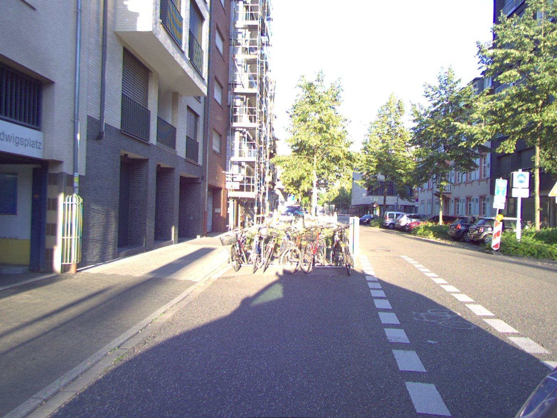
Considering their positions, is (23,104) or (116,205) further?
(116,205)

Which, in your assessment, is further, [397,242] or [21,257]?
[397,242]

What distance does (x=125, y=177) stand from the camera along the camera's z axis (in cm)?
1095

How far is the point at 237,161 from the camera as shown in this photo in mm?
21614

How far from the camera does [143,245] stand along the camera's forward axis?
432 inches

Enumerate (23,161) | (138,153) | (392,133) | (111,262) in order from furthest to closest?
(392,133) > (138,153) > (111,262) > (23,161)

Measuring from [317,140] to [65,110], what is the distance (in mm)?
7944

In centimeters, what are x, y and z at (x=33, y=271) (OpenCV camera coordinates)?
(-512, 126, 727)

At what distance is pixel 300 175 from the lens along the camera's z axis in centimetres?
1378

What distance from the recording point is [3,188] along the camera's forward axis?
296 inches

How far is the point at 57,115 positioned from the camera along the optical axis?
273 inches

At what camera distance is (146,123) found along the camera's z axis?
36.1 ft

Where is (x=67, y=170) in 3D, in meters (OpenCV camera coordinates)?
(-4.46, -0.78, 7.31)

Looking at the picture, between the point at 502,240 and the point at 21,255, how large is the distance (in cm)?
1632

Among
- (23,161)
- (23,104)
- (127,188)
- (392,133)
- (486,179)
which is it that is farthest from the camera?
(392,133)

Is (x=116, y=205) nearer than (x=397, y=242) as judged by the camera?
Yes

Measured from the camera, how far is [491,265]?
9297mm

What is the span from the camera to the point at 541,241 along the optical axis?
12.8 m

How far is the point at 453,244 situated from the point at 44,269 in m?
16.2

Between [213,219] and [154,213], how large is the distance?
957cm

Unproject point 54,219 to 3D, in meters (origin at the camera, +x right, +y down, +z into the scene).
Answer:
(-4.64, 0.22, 7.20)

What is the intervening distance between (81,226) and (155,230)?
5327mm

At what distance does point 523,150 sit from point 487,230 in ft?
36.7
